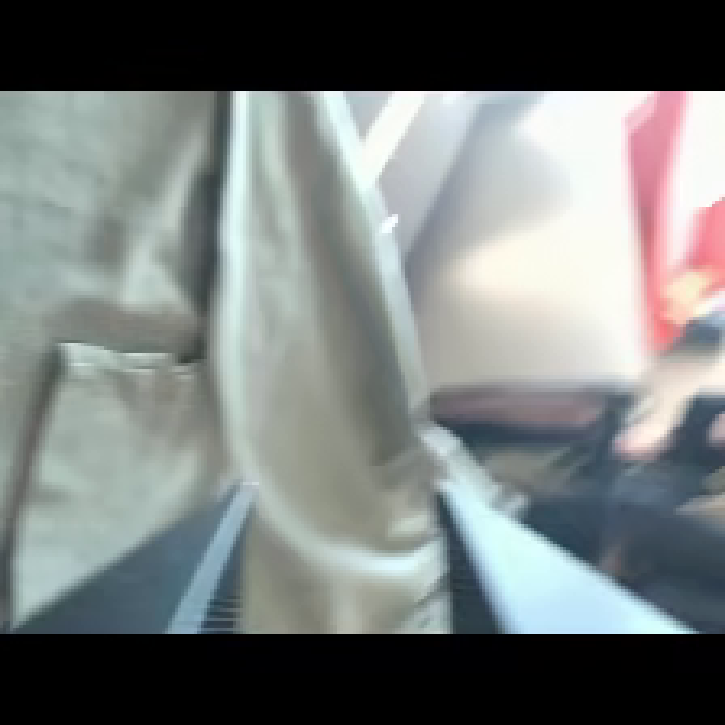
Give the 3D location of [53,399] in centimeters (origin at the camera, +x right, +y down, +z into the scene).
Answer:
(-11.3, 1.0, 30.8)

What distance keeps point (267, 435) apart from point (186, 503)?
0.225 feet

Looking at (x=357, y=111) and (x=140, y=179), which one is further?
(x=357, y=111)

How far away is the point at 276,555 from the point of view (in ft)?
1.423

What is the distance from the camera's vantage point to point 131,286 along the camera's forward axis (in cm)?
34.1

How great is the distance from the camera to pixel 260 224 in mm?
414

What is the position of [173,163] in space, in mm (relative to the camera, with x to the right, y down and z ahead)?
(-76, -98, 359)

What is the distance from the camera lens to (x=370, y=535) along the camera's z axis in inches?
20.44

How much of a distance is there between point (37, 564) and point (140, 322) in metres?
0.111

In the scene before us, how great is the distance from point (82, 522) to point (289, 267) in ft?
0.608

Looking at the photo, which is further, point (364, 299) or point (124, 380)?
point (364, 299)

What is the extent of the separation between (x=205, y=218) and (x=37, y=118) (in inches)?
3.86

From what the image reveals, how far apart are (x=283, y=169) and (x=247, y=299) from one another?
0.078m

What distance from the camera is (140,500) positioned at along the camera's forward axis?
1.137ft

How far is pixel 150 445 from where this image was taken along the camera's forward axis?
353mm

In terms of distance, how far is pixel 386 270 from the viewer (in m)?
0.490

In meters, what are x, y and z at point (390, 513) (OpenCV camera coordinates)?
(0.036, 0.095, 0.537)

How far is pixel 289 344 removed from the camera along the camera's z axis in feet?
1.437

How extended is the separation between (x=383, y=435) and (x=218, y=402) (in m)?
0.163

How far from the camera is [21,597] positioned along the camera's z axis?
0.300 metres
